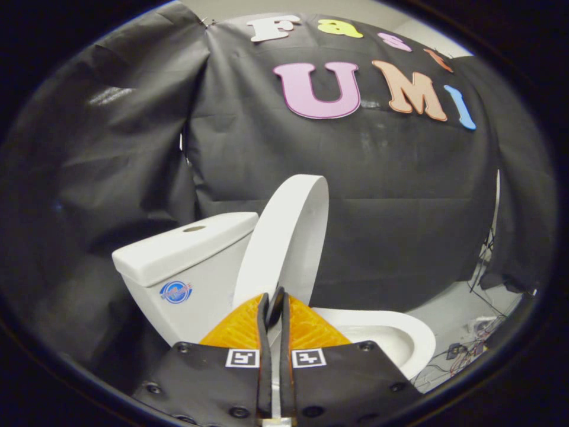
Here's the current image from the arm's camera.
(1) Please report the distance between the lens and pixel (335, 145). (Unit: cm) Leave out the unit.
Solution: 59.4
(2) depth of pixel (240, 295)
(Unit: cm) Leave out the unit.
Solution: 12.9
(3) Which is the far one, pixel (141, 207) or pixel (331, 268)?
Solution: pixel (331, 268)
(4) Which sits in front relative to the camera, pixel (180, 97) or pixel (178, 279)?
Solution: pixel (178, 279)
(5) Pixel (319, 172) — depth, in cm? Leave out the unit.
Solution: 61.5
(6) What distance is there between pixel (335, 145) and pixel (178, 279), in cm? Leave out the unit.
Solution: 60.7
(7) Estimate how far pixel (319, 172) lies from pixel (331, 268) in the physical scene. (Unit: cm) Leave out the unit.
Solution: 39.1
